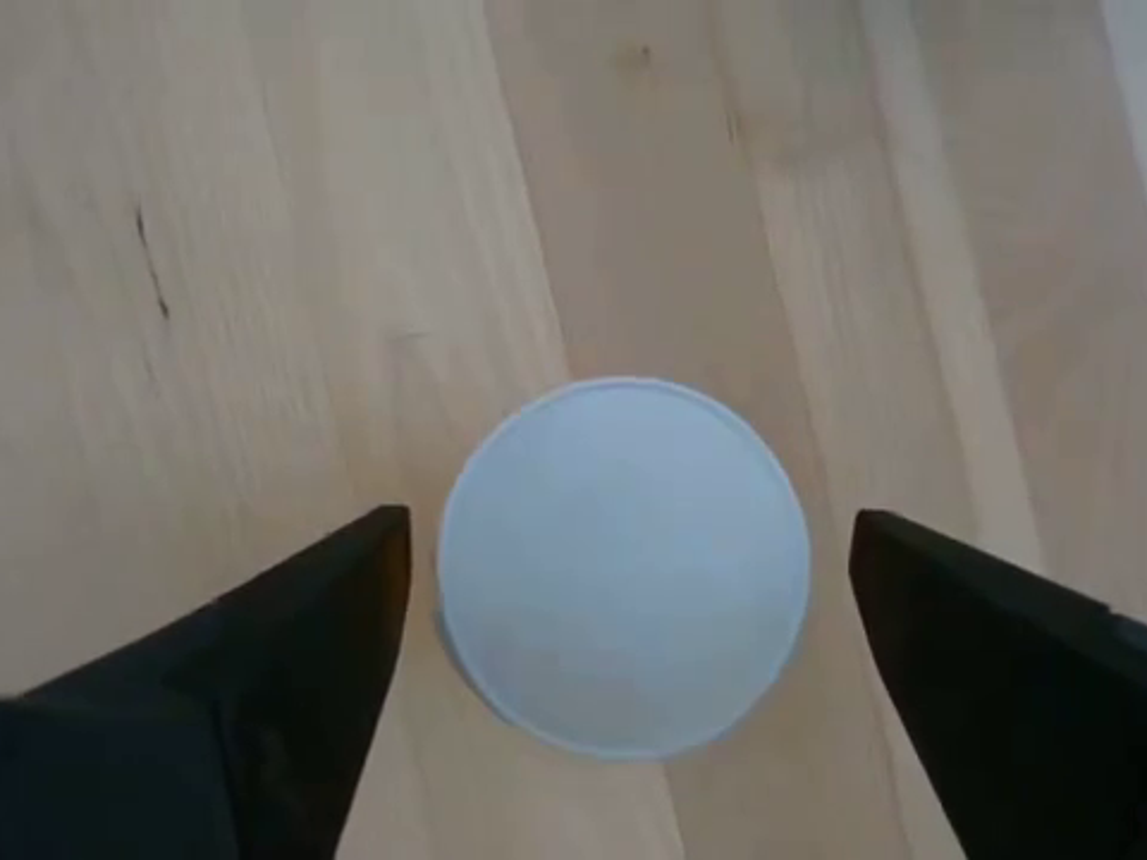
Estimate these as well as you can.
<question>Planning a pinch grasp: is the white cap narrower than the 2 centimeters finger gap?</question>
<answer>No.</answer>
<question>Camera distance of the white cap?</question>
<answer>8.6 centimeters.</answer>
